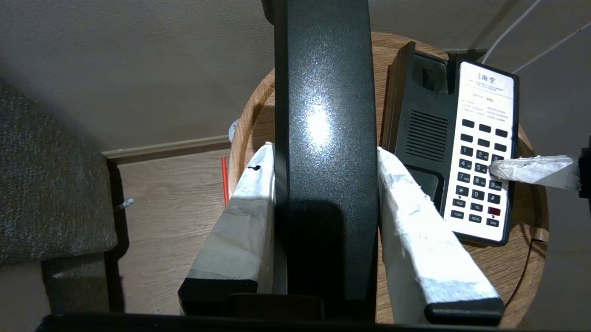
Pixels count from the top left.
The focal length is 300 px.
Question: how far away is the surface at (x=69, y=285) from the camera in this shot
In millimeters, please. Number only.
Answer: 528

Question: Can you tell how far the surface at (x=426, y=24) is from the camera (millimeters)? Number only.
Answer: 502

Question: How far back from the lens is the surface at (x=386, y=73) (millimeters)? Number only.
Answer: 369

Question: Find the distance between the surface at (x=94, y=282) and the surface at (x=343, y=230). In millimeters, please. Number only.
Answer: 727

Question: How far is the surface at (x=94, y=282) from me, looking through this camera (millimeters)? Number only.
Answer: 623

